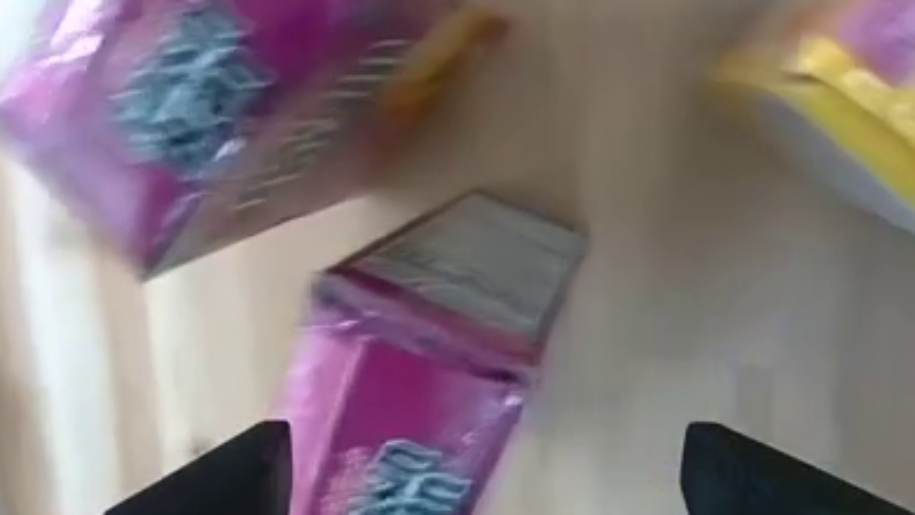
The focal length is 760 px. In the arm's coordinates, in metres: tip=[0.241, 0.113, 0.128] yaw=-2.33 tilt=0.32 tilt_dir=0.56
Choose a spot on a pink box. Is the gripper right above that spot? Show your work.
Pink box: pixel (436, 307)
Going straight down, the gripper lands at: (526, 406)
Gap right in the image ~ -0.019 m
Gap up in the image ~ 0.014 m
Image right, in the arm's axes = (cos(yaw), sin(yaw)) = (cos(-2.33), sin(-2.33)) = (-0.688, -0.725)
Image up, in the arm's axes = (-sin(yaw), cos(yaw)) = (0.725, -0.688)
Move = gap right * image right + gap up * image up = -0.019 * (-0.688, -0.725) + 0.014 * (0.725, -0.688) = (0.023, 0.004) m
Target = tip + move = (0.241, 0.113) + (0.023, 0.004) = (0.264, 0.117) m
Distance to move = sqrt(0.023**2 + 0.004**2) = 0.023 m
Lined up (within 0.02 m)? 0.023 >= 0.02, so no
